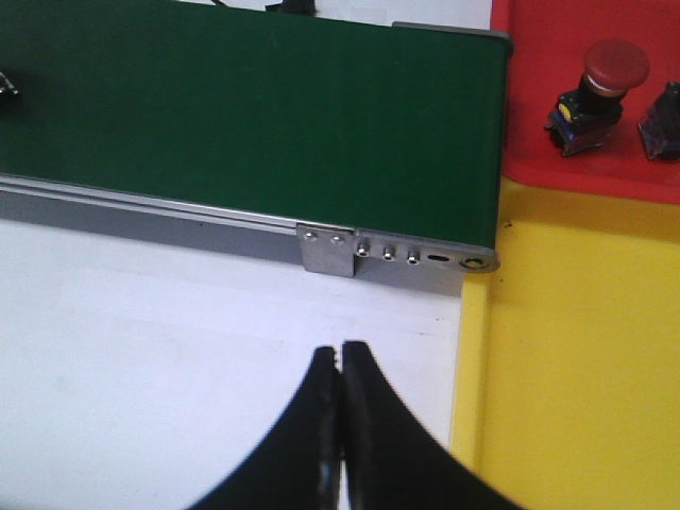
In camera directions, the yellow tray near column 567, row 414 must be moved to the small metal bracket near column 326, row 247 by 14.0 centimetres left, 9.8 centimetres up and 0.0 centimetres forward.
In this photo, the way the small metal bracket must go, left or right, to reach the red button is right.
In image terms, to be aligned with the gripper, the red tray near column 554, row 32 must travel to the left.
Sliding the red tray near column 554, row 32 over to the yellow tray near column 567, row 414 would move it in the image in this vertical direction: down.
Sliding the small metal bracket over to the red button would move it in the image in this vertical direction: up.
